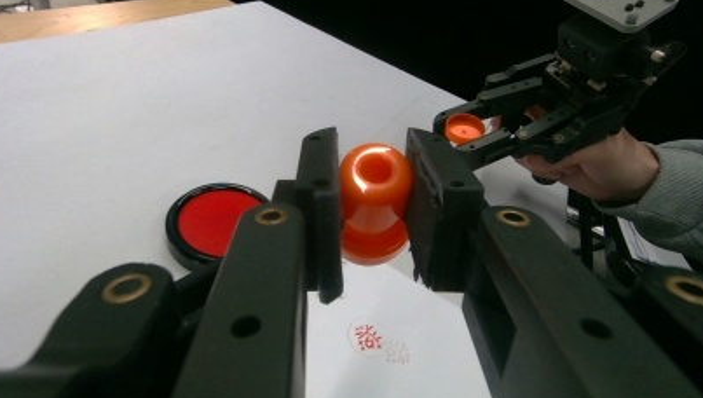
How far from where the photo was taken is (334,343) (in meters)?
0.206

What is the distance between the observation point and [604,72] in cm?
24.0

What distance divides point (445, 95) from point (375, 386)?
0.410m

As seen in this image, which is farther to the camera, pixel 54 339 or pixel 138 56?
pixel 138 56

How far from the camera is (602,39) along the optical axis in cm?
23.0

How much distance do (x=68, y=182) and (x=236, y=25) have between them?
331 millimetres

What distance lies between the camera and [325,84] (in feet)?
1.419

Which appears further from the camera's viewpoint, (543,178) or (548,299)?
(543,178)

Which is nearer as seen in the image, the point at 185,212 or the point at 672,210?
the point at 185,212

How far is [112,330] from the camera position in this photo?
4.7 cm

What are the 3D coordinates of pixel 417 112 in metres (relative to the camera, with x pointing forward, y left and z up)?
(0.448, -0.078, 0.102)

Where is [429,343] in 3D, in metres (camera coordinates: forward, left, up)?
(0.223, -0.046, -0.085)

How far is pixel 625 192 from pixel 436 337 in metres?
0.206

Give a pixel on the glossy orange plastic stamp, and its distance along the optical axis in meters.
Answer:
(375, 201), 0.085 meters

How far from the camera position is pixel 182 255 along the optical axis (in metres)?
0.205

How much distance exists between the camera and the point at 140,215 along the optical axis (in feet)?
0.752

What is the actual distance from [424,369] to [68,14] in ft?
1.682

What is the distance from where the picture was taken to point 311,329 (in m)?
0.208
